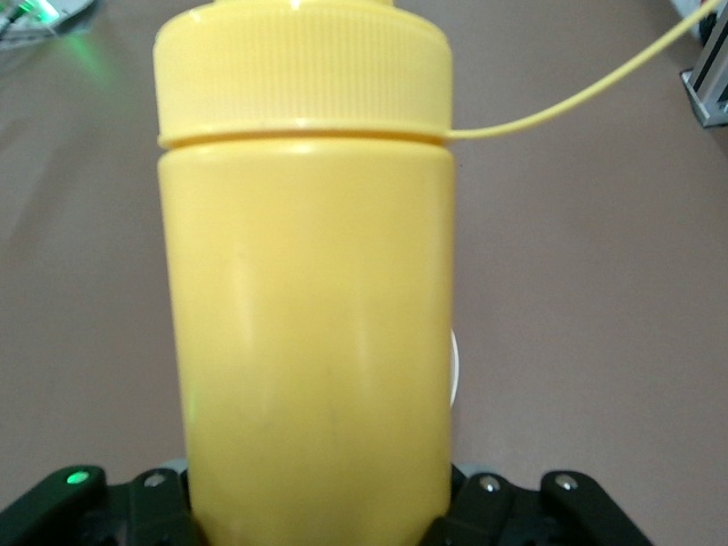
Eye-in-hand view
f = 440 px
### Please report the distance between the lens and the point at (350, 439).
about 0.073 m

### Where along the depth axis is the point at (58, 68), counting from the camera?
about 0.761 m

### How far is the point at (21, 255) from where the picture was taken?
about 0.540 m

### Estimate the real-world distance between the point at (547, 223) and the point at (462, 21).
about 0.365 m

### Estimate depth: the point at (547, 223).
about 0.425 m

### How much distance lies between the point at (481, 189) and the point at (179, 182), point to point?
about 0.423 m

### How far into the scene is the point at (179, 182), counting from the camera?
about 0.071 m

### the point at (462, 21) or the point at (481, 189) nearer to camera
the point at (481, 189)

